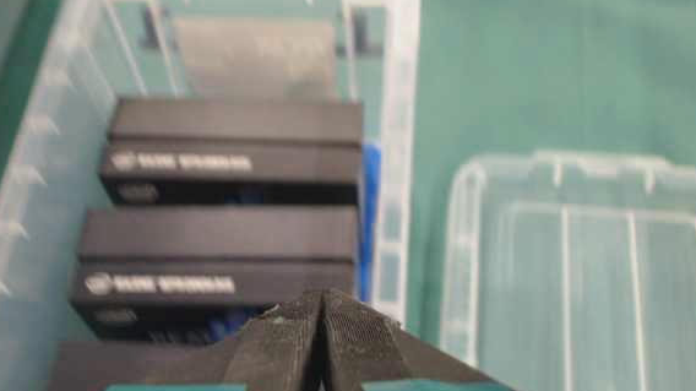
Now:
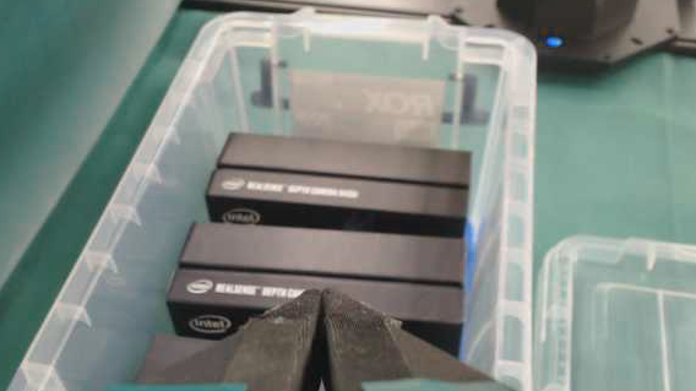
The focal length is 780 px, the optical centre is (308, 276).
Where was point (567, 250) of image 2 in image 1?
[475, 170]
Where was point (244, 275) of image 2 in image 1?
[144, 267]
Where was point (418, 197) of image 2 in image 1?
[312, 162]
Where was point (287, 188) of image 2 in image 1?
[180, 163]
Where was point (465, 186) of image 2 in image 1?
[357, 144]
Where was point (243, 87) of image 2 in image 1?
[127, 37]
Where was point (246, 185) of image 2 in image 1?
[139, 163]
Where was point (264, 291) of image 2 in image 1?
[163, 285]
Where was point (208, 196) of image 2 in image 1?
[102, 176]
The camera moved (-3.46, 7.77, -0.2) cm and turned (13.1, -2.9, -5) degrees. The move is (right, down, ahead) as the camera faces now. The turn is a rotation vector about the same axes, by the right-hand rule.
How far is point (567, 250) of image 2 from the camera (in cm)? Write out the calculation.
Match in image 1: (475, 170)
Lens distortion: small
With the camera's turn undone = (475, 170) rotated by (-13.1, 2.9, 5) degrees = (517, 366)
Shift in y = 366 − 250 = 116 px
Pixels from centre = 366 − 276 = 90 px
Depth = (focal length × move down − pixels from centre × move ahead) ÷ shift = (780 × 7.77 − 90 × (-0.2)) ÷ 116 = (6060.6 − (-18)) ÷ 116 = 6078.6 ÷ 116 = 52.4 cm
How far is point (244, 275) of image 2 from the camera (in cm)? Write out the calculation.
Match in image 1: (144, 267)
Lens distortion: small
With the camera's turn undone = (144, 267) rotated by (-13.1, 2.9, 5) degrees = (175, 434)
Shift in y = 434 − 275 = 159 px
Pixels from centre = 434 − 276 = 158 px
Depth = (focal length × move down − pixels from centre × move ahead) ÷ shift = (780 × 7.77 − 158 × (-0.2)) ÷ 159 = (6060.6 − (-31.6)) ÷ 159 = 6092.2 ÷ 159 = 38.3 cm
